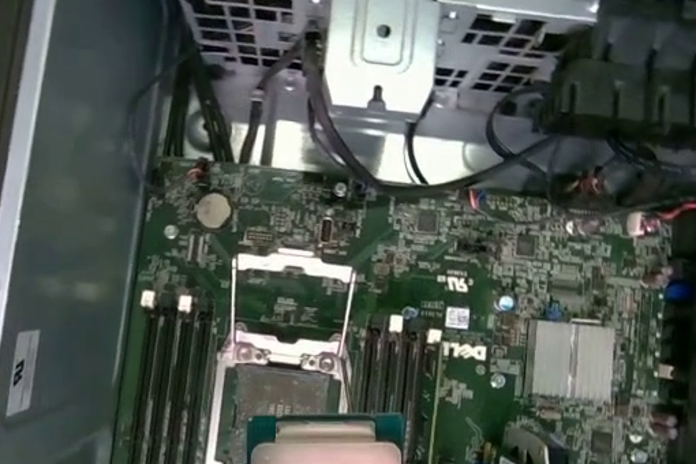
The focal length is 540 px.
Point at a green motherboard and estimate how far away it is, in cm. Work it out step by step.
Location: (498, 324)
Edges: (125, 351), (657, 372)
Apparent size = √((657 - 125)² + (372 - 351)²) = 532 px
Physical size ≈ 30.1 cm
Distance = focal length × physical size / apparent size = 540 × 30.1 / 532 = 30.6 cm
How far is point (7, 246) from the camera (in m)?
0.162
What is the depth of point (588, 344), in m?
0.295
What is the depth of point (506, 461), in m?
0.267
